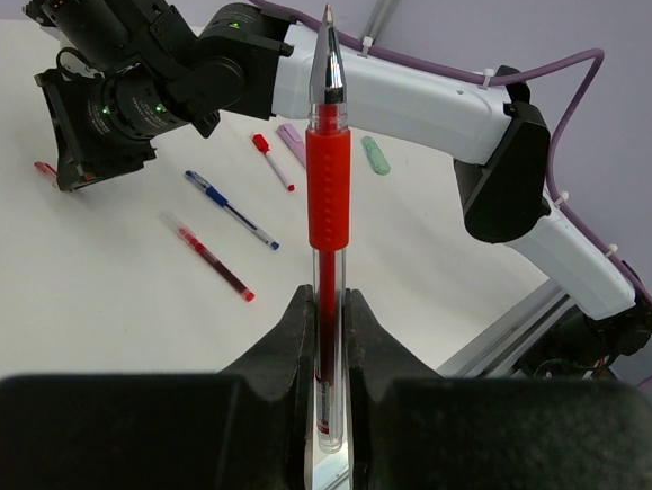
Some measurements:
Measured from the camera, the spot at (229, 46) is 30.8 cm away.
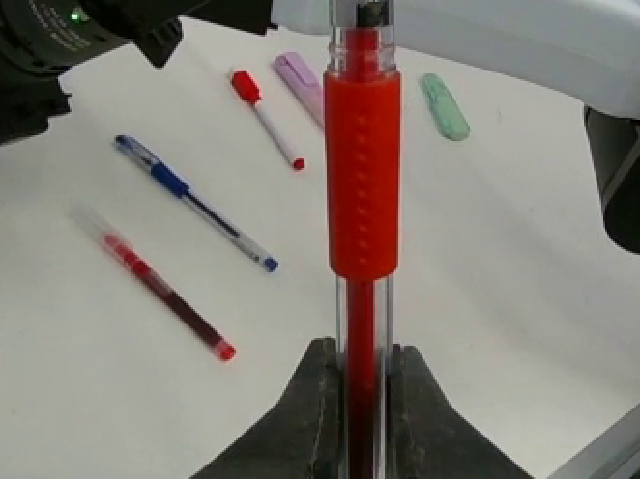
Measured from the camera, the spot at (84, 103) is 57.2 cm away.
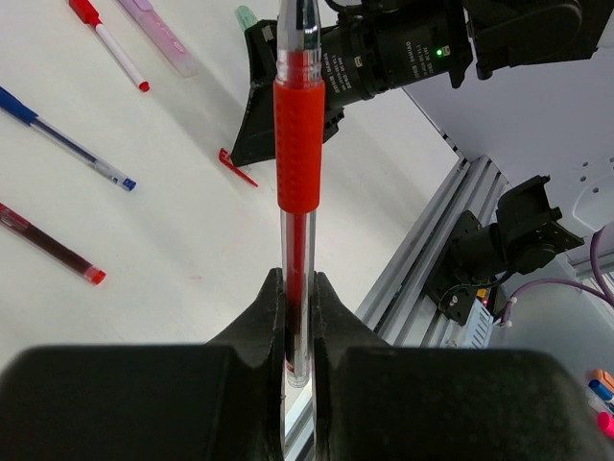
Measured from the camera, the spot at (8, 273) is 23.5 cm away.
